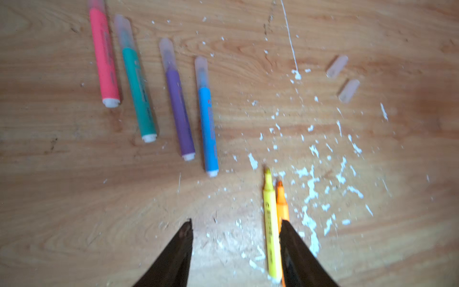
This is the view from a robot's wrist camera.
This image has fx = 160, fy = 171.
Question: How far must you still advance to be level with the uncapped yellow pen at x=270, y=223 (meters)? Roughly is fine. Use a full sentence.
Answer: In the pointing direction, the distance still to close between the jaws and the uncapped yellow pen at x=270, y=223 is 0.07 meters.

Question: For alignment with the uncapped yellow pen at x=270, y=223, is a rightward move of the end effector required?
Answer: yes

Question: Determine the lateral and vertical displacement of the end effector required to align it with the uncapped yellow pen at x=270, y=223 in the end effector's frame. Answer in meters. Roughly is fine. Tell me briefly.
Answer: Go 0.05 meters to the right and 0.09 meters down.

